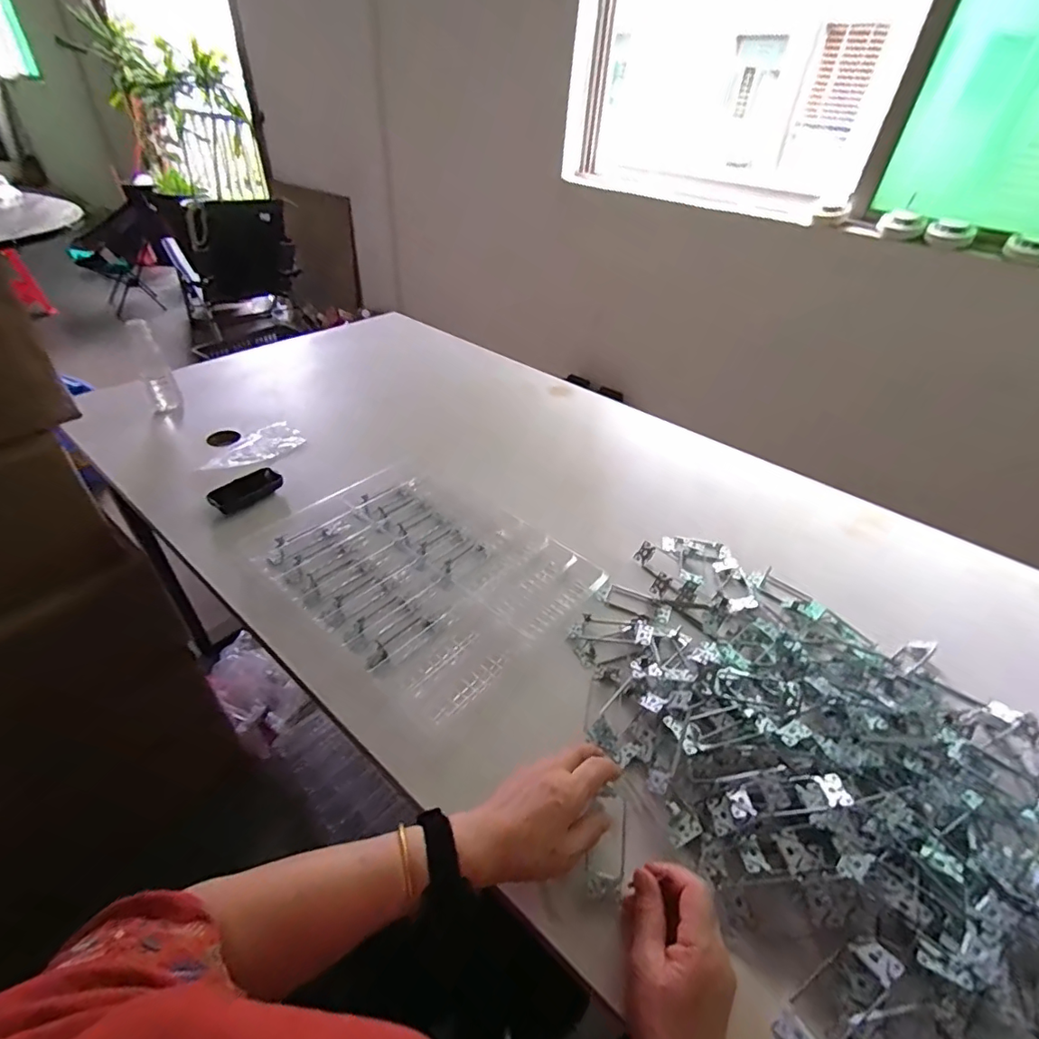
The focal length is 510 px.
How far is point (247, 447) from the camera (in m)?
0.955
